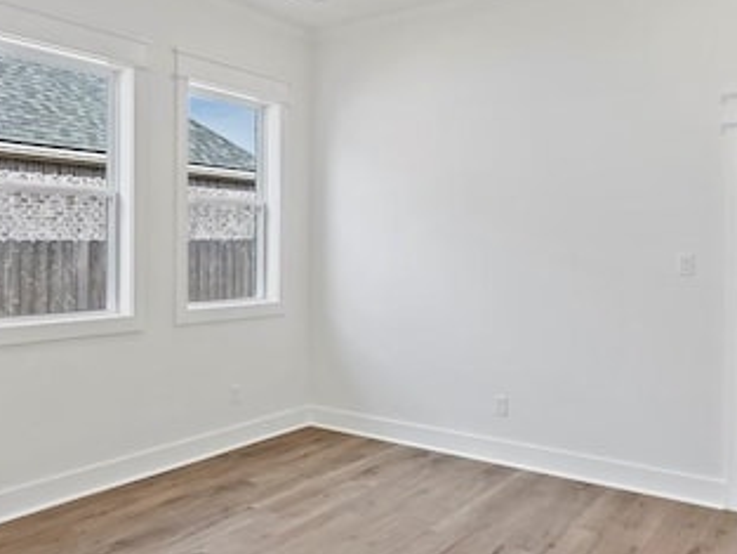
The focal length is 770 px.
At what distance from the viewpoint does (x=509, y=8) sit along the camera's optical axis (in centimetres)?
482

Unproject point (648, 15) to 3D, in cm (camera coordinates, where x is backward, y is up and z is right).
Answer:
(-434, 148, 158)

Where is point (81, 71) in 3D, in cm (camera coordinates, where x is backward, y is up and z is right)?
(-426, 117, -164)

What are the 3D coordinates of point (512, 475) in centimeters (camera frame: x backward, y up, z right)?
(-471, -118, 86)

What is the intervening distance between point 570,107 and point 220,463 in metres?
3.08

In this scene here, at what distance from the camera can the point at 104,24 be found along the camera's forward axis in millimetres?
4210

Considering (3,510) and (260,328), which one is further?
(260,328)

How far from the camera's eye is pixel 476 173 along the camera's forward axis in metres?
5.01

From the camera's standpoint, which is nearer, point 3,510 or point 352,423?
point 3,510

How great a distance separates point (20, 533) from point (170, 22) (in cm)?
298

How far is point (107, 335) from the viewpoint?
14.2 feet

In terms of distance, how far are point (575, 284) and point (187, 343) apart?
2426mm

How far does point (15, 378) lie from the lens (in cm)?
390

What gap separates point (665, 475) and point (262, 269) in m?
2.97

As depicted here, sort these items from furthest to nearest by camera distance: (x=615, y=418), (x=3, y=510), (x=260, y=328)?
(x=260, y=328) > (x=615, y=418) > (x=3, y=510)

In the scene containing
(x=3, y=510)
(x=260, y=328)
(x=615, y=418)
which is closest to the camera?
(x=3, y=510)

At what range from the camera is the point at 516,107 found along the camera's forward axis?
4.84 meters

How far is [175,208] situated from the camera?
15.5 feet

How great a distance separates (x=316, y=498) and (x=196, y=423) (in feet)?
3.56

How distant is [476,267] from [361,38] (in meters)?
1.88

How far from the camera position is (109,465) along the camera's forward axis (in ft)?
14.3

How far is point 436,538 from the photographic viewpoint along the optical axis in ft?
12.3

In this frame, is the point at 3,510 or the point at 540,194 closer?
the point at 3,510
